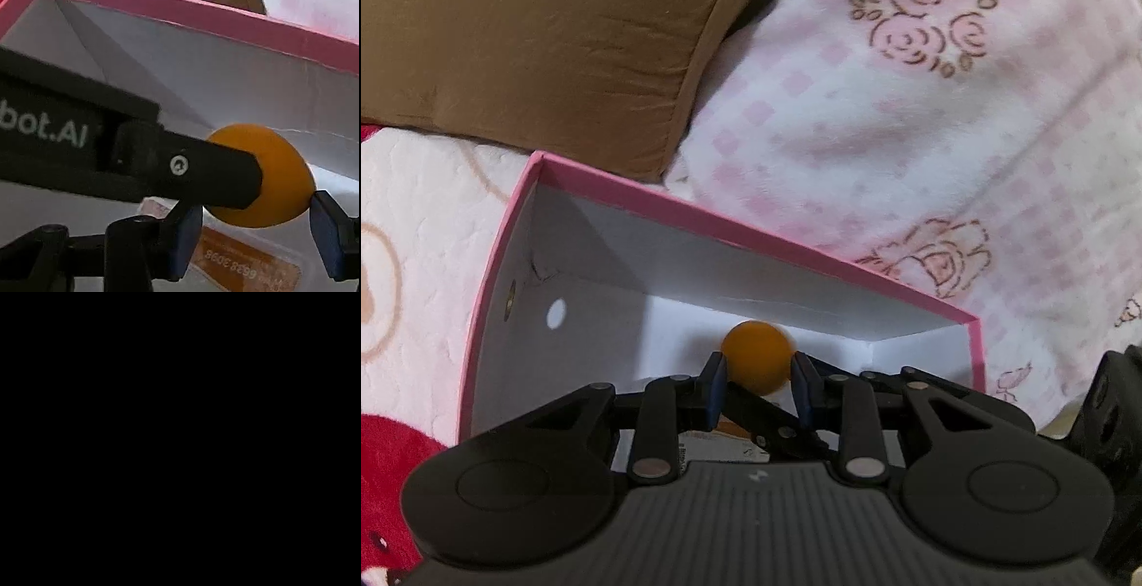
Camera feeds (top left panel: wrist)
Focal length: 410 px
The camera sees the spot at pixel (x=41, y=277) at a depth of 7.5 cm.
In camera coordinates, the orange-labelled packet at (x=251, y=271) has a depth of 16.6 cm.
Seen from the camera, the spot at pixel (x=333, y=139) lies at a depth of 17.3 cm.
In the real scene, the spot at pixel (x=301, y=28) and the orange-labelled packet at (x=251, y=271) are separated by 10.0 cm, point to point.
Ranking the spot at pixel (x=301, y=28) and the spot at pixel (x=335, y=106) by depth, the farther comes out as the spot at pixel (x=335, y=106).
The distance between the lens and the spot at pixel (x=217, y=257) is 17.2 cm.
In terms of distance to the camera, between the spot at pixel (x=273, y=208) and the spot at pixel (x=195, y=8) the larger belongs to the spot at pixel (x=195, y=8).
